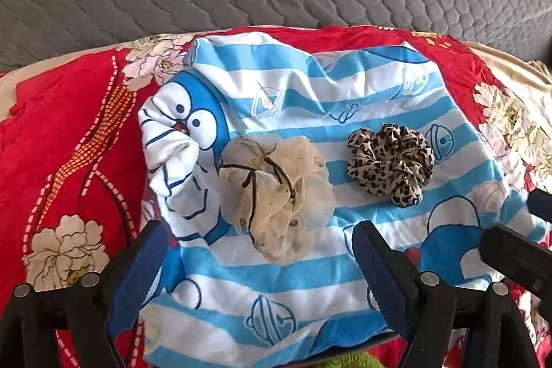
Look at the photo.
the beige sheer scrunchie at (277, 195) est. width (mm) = 80
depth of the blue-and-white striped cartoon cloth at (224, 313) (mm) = 148
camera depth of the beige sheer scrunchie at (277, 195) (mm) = 162
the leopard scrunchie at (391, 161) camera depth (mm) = 188
